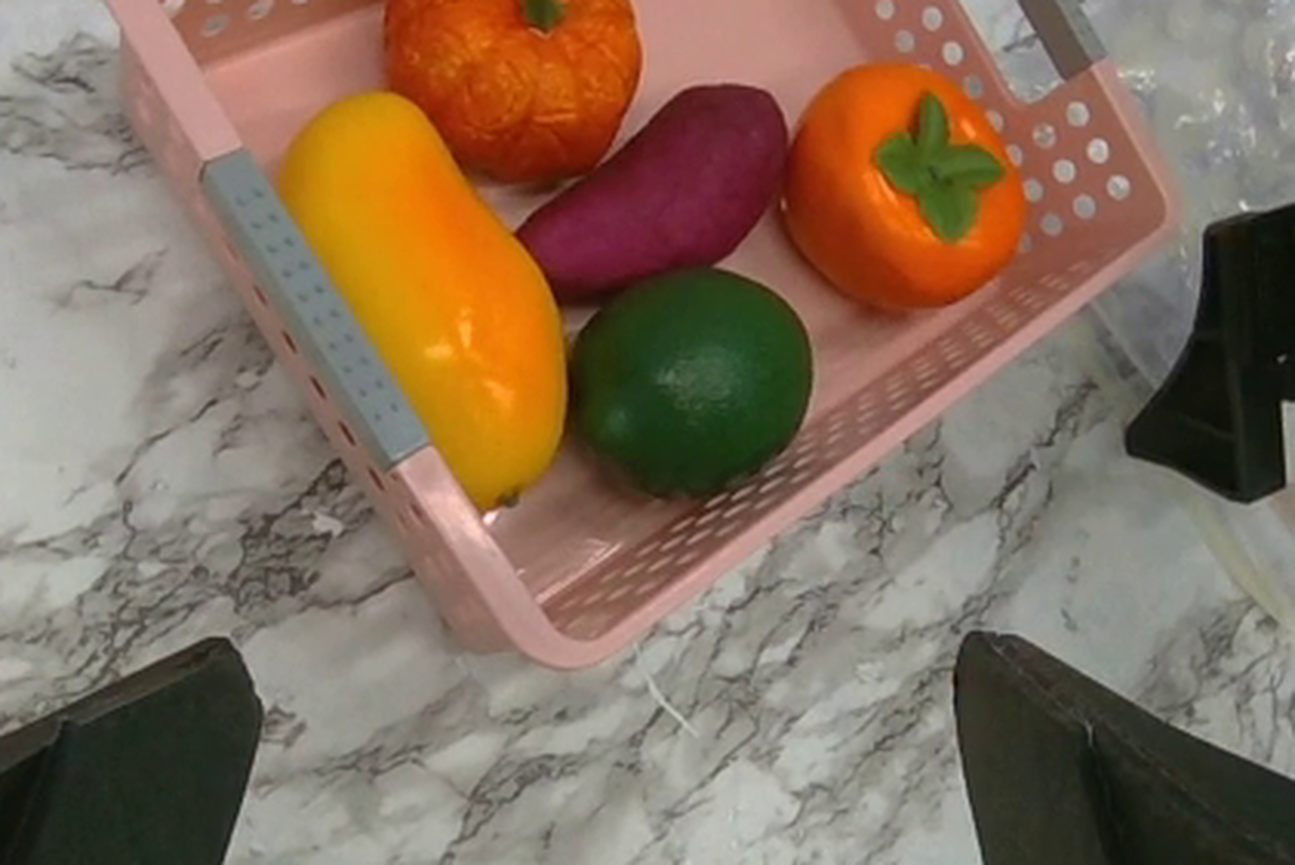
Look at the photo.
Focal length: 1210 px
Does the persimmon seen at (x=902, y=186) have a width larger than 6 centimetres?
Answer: yes
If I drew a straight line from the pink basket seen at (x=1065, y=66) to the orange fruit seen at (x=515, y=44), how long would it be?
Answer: My estimate is 19.9 centimetres.
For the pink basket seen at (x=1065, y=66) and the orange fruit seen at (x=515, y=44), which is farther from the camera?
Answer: The pink basket is the farther one.
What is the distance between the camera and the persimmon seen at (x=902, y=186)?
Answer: It's about 39.7 centimetres away.
